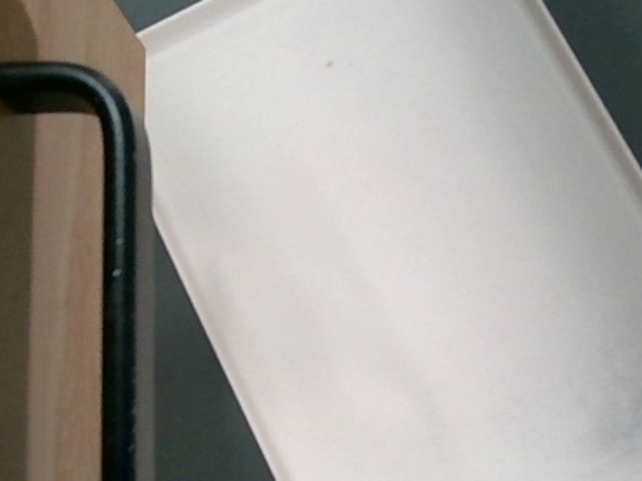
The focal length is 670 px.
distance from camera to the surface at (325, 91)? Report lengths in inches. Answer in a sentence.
From the viewpoint of this photo, the surface at (325, 91) is 16.9 in away.
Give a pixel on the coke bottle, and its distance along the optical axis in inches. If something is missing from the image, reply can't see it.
can't see it
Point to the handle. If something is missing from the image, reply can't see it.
(122, 315)
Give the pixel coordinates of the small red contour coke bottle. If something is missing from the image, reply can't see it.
can't see it
